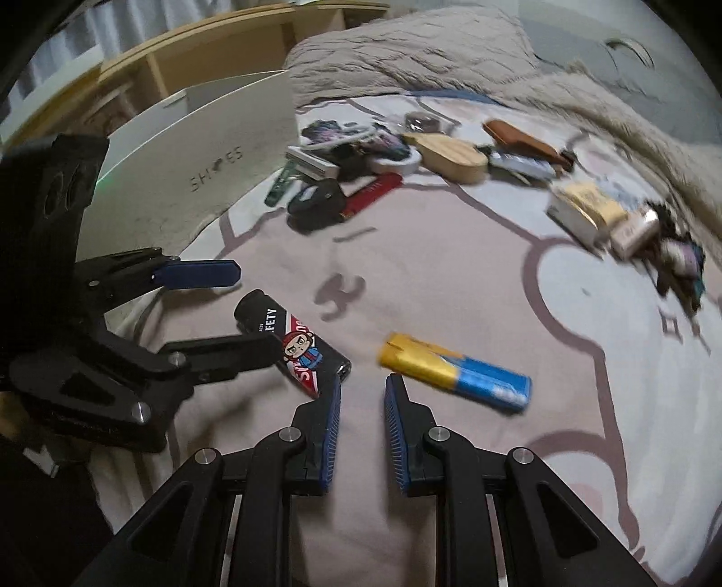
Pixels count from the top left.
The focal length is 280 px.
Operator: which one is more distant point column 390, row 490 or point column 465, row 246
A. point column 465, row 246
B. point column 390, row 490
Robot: A
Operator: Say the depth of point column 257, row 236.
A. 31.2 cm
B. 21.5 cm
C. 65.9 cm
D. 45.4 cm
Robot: B
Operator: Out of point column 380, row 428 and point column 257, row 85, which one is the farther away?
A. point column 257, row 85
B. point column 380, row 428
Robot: A
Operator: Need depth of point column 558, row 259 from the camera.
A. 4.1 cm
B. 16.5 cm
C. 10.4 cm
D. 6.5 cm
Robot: B
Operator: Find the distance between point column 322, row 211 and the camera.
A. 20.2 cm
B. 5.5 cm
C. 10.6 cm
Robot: A
